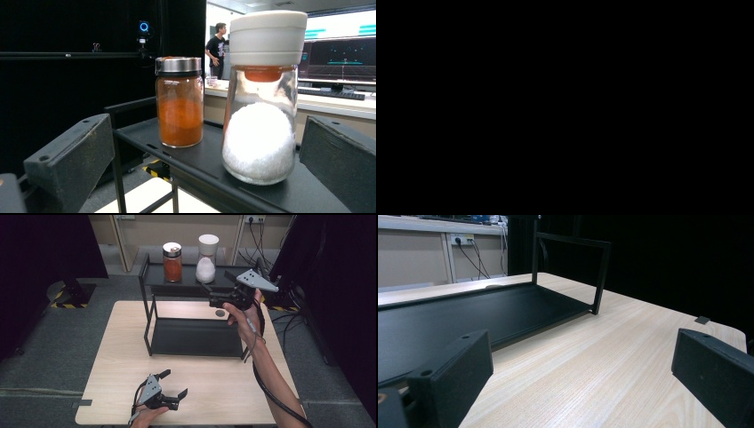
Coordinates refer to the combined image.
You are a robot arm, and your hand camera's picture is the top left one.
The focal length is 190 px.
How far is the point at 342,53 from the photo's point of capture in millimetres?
1464

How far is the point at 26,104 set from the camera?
3.331 feet

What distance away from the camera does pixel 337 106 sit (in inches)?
48.89

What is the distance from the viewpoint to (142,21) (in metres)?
1.304

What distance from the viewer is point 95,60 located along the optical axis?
1.242 meters

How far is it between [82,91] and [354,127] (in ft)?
5.696

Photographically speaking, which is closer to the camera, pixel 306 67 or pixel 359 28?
pixel 306 67

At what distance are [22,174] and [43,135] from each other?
228mm

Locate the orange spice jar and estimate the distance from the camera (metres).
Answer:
[179, 102], 0.203 metres

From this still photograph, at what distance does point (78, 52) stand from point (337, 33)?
163.01 inches

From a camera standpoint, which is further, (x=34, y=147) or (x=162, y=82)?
(x=34, y=147)

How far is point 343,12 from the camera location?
3401mm

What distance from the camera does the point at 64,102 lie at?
114.9 cm

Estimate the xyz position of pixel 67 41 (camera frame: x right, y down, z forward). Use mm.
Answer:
(-691, -373, 1095)

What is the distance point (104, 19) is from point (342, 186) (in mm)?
1431

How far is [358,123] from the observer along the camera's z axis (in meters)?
1.195

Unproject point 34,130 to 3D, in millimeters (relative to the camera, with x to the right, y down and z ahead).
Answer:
(-850, 135, 1065)

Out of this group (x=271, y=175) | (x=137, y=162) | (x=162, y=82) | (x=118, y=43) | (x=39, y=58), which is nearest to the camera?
(x=271, y=175)

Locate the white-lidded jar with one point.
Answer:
(261, 102)
